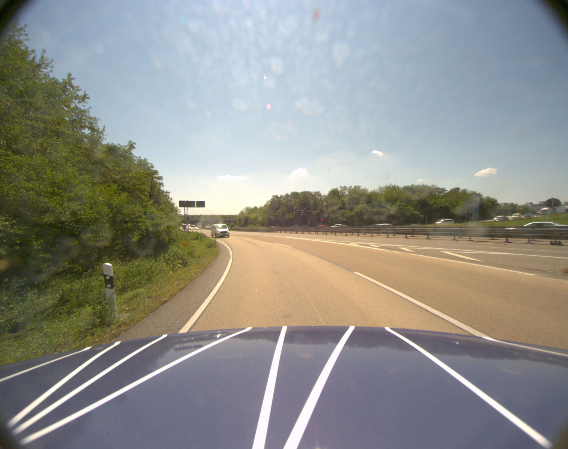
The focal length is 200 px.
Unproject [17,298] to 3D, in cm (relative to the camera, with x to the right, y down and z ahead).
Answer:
(-548, 146, 408)

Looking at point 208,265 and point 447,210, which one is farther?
point 447,210

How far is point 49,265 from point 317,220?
252 ft

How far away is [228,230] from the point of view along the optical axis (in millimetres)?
29434

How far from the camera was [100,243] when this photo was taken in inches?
248

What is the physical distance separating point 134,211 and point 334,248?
10.8m

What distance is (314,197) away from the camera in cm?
7853

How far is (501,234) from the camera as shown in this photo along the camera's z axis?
14.5 metres

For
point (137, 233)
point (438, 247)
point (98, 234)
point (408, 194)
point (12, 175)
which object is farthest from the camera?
point (408, 194)

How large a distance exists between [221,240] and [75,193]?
61.8ft

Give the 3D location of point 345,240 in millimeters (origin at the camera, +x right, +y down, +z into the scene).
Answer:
(5476, 1259, 18030)

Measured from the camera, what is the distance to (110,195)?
8462mm

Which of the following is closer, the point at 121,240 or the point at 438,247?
the point at 121,240

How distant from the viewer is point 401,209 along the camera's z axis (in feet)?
233

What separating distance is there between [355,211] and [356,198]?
6842mm

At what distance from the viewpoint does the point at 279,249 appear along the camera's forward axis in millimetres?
13470

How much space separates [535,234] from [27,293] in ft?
85.4

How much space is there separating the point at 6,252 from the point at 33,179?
233 centimetres

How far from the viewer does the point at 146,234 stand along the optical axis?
9.88m

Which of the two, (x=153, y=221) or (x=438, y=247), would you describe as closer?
(x=153, y=221)

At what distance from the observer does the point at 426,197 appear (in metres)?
71.1

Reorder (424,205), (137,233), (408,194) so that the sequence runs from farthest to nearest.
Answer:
(408,194) > (424,205) > (137,233)

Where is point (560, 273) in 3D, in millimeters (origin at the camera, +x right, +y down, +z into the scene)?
(7506, 1277, 5432)
